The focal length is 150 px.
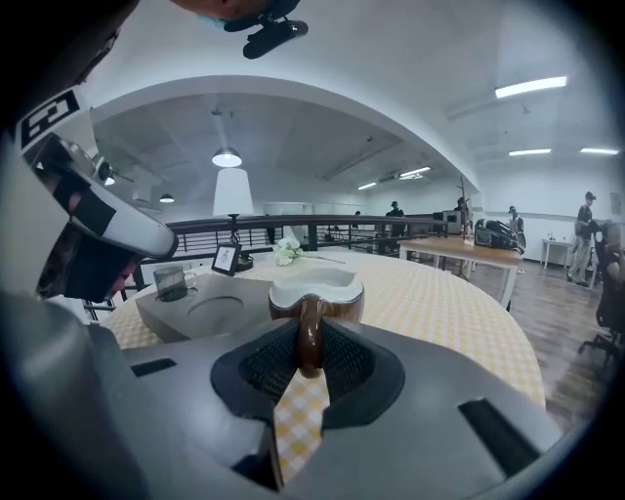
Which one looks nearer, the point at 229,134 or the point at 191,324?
the point at 191,324

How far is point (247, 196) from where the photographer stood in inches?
19.30

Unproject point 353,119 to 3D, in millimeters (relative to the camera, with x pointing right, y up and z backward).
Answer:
(841, 2628, -2431)

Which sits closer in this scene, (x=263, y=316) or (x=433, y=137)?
(x=263, y=316)

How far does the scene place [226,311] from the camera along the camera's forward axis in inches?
6.82

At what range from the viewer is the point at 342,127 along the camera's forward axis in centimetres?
270.2

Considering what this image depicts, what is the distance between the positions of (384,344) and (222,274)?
0.512 meters

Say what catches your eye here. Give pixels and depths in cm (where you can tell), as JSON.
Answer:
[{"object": "white conical pendant lamp", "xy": [231, 192], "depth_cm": 45.3}, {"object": "white arched ceiling", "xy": [321, 106]}]

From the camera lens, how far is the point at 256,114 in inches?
84.86

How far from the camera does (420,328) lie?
0.179 metres

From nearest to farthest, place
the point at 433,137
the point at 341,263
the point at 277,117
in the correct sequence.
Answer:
the point at 341,263
the point at 433,137
the point at 277,117

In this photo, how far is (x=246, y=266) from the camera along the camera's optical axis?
0.512 meters

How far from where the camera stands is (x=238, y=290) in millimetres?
237

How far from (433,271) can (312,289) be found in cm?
50.1

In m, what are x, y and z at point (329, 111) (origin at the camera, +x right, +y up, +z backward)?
(0.334, 2.592, -2.236)

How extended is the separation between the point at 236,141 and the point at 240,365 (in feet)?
13.575

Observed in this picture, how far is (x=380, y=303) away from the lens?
26.8cm

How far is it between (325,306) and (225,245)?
1.710ft
